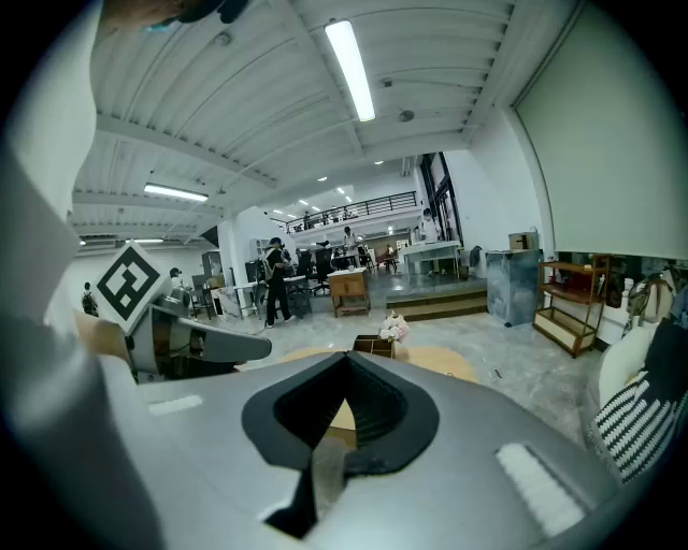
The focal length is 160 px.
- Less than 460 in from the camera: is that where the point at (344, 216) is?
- Yes.
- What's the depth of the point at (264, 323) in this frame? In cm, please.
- About 274.0 cm.
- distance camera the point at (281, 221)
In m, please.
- About 5.346 m.
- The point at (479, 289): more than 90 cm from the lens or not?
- Yes.
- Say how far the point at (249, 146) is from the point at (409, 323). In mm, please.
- About 3291 mm.
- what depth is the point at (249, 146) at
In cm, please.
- About 176.1 cm.
